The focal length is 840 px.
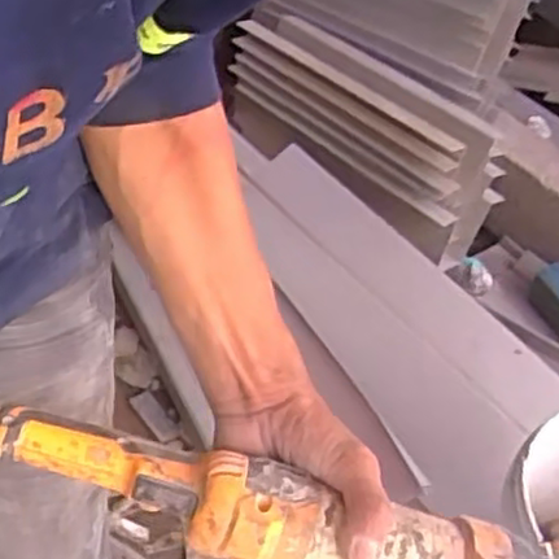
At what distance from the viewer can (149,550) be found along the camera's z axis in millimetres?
1297

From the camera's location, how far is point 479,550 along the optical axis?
480 mm

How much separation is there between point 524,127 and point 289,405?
5.409ft

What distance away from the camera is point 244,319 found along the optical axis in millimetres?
504

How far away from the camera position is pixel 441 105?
1.718 metres

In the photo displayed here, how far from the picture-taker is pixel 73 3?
231mm

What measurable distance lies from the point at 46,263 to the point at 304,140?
52.24 inches

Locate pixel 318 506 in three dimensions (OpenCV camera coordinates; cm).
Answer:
(2.1, 12.7, 47.2)

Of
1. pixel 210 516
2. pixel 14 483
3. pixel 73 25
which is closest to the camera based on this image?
pixel 73 25

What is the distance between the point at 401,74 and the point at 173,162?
1.404 m

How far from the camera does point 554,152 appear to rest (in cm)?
195.9

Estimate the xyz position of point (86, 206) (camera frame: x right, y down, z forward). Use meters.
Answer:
(-0.120, -0.045, 0.511)

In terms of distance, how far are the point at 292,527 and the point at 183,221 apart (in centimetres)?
18.3

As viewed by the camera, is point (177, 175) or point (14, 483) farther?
point (14, 483)

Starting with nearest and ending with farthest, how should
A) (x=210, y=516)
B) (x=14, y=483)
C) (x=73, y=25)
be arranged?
(x=73, y=25), (x=210, y=516), (x=14, y=483)

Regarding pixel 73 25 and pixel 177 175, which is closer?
pixel 73 25

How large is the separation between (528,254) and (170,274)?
147.3 centimetres

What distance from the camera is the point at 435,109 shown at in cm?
170.4

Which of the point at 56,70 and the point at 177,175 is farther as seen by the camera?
the point at 177,175

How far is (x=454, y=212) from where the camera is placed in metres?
1.572

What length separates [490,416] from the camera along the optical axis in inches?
58.09

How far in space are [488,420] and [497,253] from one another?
0.540m

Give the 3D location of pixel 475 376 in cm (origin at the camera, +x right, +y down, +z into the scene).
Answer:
(32.9, 17.2, 152.3)
